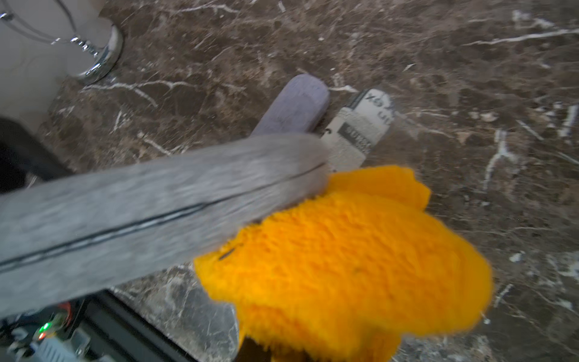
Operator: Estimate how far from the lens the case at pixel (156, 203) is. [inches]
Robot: I'd say 2.3 in.
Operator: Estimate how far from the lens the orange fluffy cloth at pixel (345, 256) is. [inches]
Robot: I'd say 2.2 in.
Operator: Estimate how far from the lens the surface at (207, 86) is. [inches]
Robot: I'd say 14.1 in.
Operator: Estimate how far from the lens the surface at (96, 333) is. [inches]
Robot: I'd say 12.1 in.
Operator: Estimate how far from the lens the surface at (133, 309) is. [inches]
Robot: I'd say 11.9 in.
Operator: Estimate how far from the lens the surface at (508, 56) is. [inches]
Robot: I'd say 9.8 in.
